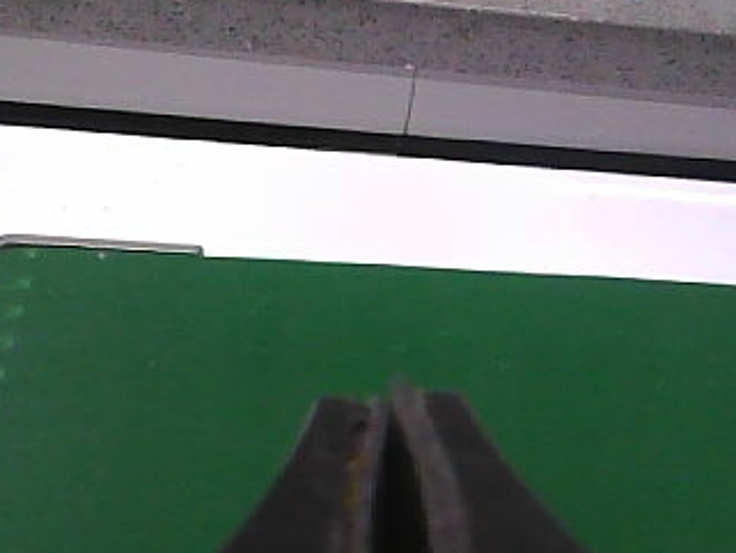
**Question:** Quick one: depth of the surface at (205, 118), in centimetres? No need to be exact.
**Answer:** About 62 cm

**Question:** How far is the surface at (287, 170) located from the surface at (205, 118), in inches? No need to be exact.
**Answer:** About 2 in

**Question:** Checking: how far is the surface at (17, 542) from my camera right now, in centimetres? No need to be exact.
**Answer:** About 33 cm

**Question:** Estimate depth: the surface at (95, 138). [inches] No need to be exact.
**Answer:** About 24 in

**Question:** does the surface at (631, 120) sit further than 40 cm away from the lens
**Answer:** Yes

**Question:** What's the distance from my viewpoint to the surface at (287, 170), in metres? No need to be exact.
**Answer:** About 0.60 m

